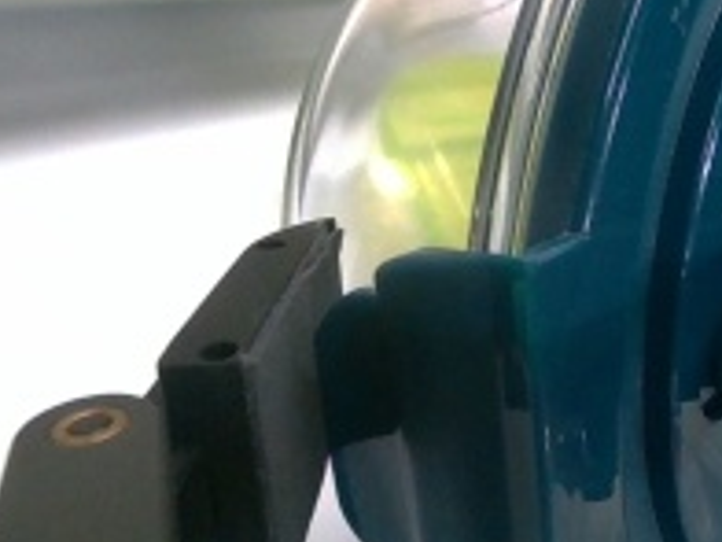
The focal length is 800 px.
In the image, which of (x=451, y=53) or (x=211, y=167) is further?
(x=211, y=167)

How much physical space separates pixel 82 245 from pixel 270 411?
0.187 metres

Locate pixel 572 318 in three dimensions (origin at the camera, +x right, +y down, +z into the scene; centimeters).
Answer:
(2.2, 0.5, 8.1)

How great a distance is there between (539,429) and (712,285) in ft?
0.115

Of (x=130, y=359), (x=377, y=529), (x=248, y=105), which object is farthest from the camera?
(x=248, y=105)

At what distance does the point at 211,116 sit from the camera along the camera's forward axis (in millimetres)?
295

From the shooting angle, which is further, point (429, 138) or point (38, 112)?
point (38, 112)

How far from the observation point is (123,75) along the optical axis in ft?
0.928

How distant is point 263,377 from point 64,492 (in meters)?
0.020

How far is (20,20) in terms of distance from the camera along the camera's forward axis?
271mm

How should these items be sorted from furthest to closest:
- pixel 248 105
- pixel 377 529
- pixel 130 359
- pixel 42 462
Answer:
pixel 248 105, pixel 130 359, pixel 377 529, pixel 42 462

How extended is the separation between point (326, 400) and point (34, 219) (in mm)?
176

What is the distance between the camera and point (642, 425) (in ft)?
0.308

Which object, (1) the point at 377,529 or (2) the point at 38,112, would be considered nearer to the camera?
(1) the point at 377,529

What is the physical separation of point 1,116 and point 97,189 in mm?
32

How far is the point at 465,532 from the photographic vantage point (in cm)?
8.7

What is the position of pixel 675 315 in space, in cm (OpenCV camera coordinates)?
(3.7, 0.5, 9.0)

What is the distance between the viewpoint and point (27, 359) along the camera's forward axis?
9.09 inches

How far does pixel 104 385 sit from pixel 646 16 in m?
0.194

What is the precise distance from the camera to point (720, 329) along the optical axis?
3.98 inches

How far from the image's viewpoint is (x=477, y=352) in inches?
3.20

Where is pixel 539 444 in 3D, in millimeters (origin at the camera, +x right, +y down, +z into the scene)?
(19, 18, 81)

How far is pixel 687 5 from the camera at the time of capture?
87mm
